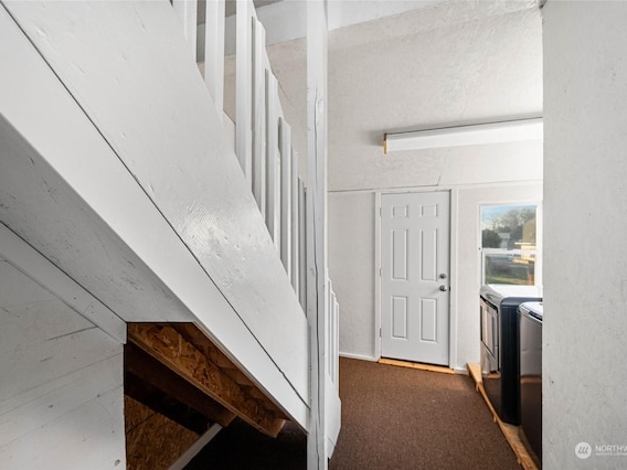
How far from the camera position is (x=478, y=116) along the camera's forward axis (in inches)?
80.7

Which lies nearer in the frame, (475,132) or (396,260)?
(475,132)

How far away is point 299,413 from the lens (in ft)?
3.61

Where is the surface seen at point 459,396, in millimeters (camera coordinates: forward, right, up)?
(2447, 1250, -1390)

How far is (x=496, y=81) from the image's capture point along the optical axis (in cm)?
171

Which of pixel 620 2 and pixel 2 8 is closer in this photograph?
pixel 2 8

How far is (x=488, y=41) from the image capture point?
1.43 metres

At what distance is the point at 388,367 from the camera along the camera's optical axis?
3028mm

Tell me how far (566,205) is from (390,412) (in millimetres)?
1934

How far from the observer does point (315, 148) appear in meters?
1.13

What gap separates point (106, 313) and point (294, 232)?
0.68m

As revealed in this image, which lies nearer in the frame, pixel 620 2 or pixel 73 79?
pixel 73 79

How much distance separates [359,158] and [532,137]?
4.29 ft

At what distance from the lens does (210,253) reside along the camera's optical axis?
562 millimetres

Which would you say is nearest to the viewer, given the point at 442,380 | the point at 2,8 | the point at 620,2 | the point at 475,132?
the point at 2,8

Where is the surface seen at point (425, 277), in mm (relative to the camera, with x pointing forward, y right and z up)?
(3128, 1227, -468)

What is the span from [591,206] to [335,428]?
1772 millimetres

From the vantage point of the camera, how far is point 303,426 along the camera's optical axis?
115 cm

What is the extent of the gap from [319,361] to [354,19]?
1469mm

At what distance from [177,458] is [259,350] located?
151 centimetres

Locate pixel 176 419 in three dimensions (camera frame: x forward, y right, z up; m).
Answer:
(1.66, -0.84, -1.12)

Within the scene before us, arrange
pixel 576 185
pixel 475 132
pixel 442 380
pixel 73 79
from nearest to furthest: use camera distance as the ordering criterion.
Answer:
1. pixel 73 79
2. pixel 576 185
3. pixel 475 132
4. pixel 442 380

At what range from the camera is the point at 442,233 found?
3068 mm
